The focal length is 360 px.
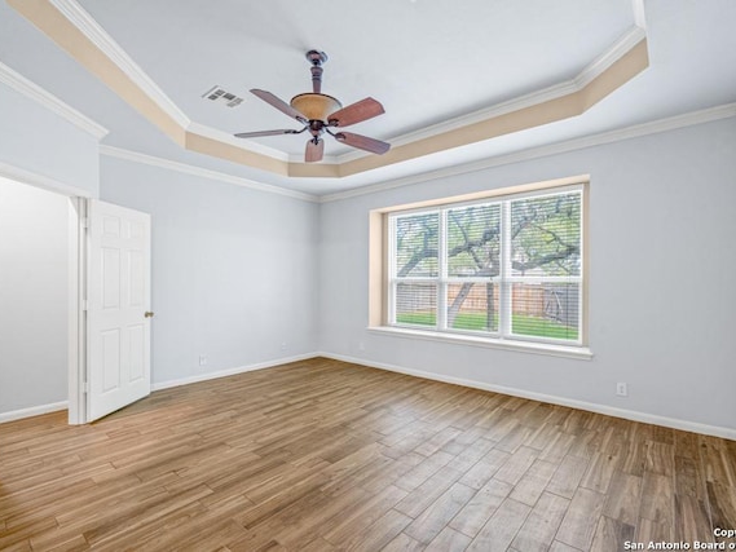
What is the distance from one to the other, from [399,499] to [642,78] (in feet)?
10.7

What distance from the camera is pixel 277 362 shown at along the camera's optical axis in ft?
18.5

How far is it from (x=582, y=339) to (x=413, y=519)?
2.81 meters

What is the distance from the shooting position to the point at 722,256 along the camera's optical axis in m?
2.84

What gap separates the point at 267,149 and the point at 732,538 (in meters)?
5.29

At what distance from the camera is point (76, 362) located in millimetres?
3475

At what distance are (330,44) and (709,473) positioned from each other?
12.9 ft

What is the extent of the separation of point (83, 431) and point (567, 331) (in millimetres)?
4769

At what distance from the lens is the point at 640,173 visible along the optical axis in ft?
10.6

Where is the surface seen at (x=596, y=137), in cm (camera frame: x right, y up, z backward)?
(226, 136, -346)

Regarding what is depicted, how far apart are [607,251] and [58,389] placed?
18.6 ft

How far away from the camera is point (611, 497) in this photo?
83.5 inches

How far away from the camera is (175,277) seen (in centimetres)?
462

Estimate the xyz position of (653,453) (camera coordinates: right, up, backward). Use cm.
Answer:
(215, -133, -262)

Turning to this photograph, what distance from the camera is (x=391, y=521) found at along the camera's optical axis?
1971 mm

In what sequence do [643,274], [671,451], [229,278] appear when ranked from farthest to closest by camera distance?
[229,278]
[643,274]
[671,451]

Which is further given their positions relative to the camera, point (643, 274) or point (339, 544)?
point (643, 274)

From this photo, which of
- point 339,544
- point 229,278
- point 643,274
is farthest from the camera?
point 229,278

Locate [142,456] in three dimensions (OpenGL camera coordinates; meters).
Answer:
(-1.66, -1.34, -2.77)

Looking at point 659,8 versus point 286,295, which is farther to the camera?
point 286,295

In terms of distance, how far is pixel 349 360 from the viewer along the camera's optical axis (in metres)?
5.82

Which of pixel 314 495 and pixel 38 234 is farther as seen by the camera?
pixel 38 234

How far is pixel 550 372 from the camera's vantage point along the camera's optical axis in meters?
3.77
